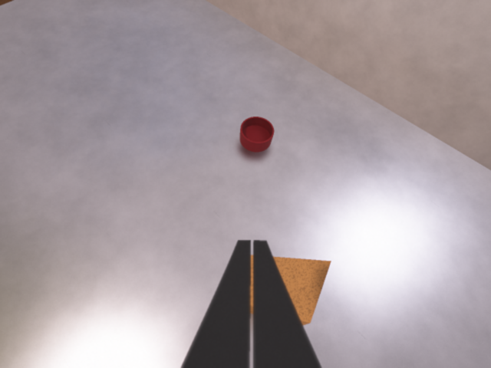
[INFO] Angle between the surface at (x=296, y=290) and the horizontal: 53°
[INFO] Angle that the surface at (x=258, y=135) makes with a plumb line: 90°
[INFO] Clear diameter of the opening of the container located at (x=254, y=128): 45mm
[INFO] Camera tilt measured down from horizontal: 60°
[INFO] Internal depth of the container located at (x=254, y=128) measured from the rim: 17mm
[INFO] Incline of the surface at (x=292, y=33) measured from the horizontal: 90°
